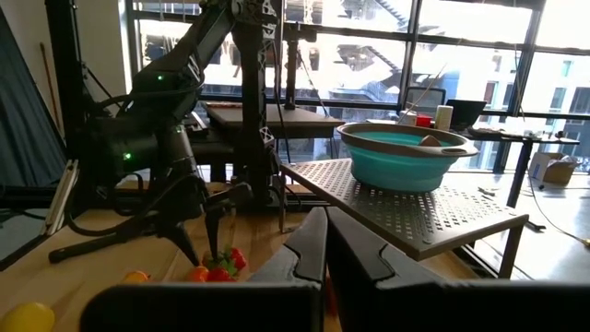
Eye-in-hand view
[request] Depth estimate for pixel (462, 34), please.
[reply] Somewhere near 3319 millimeters.
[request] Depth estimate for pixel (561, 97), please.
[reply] Somewhere near 3511 millimeters.
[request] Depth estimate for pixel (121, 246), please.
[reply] Somewhere near 502 millimeters.
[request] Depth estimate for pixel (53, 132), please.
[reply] Somewhere near 2818 millimeters.
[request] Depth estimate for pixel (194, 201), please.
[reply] Somewhere near 368 millimeters.
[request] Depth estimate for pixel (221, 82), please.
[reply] Somewhere near 3153 millimeters.
